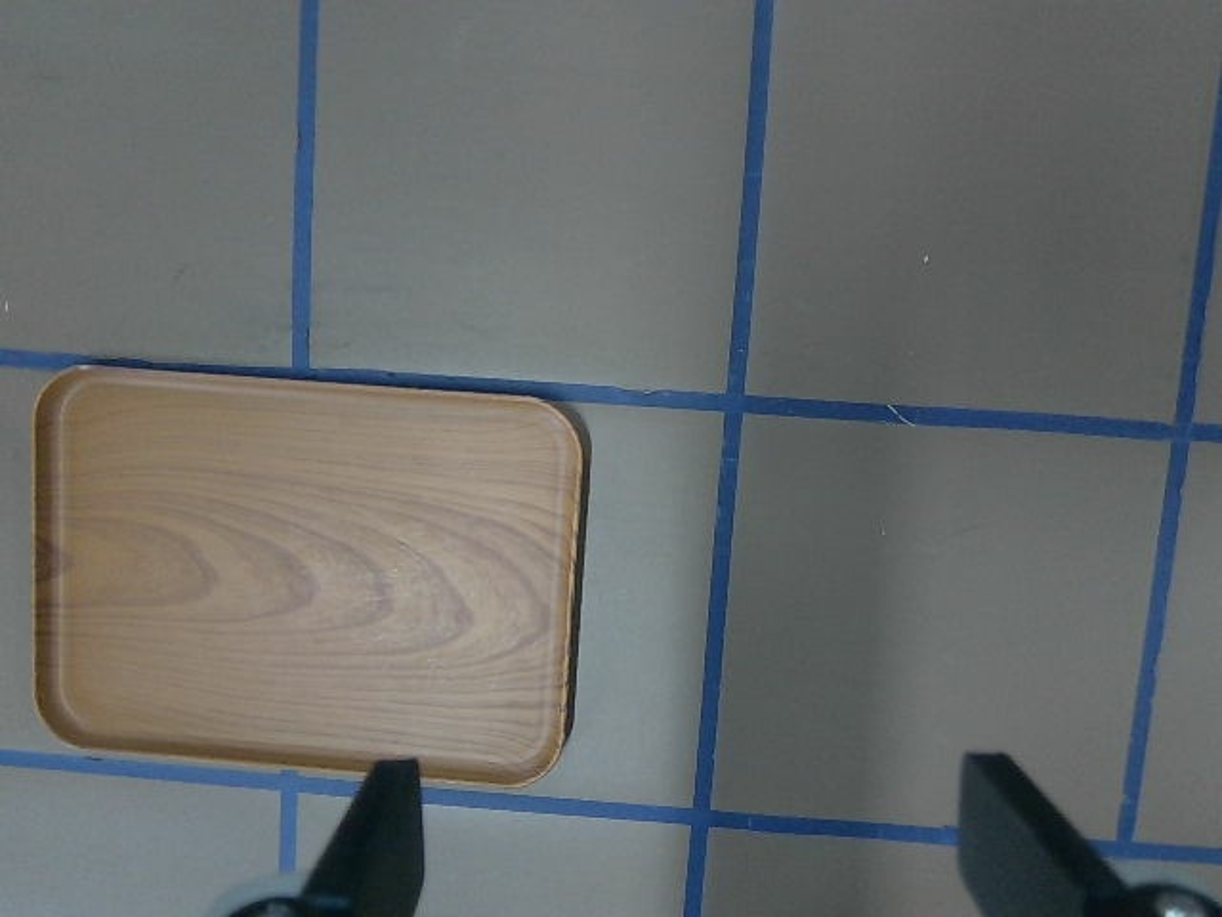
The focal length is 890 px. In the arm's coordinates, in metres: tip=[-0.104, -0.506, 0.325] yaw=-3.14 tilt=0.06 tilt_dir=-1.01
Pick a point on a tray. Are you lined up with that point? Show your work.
Tray: pixel (294, 574)
Spot straight below the gripper: (663, 528)
Gap right in the picture ≈ -0.212 m
Gap up in the picture ≈ -0.023 m
Picture right, in the arm's axes = (cos(yaw), sin(yaw)) = (cos(-3.14), sin(-3.14)) = (-1.000, -0.002)
Picture up, in the arm's axes = (-sin(yaw), cos(yaw)) = (0.002, -1.000)
Move = gap right × picture right + gap up × picture up = -0.212 × (-1.000, -0.002) + (-0.023) × (0.002, -1.000) = (0.212, 0.023) m
New position = tip + move = (-0.104, -0.506) + (0.212, 0.023) = (0.108, -0.483) m
Distance to move = √(0.212² + 0.023²) = 0.213 m
Lined up (within 0.02 m)? 0.213 ≥ 0.02, so no
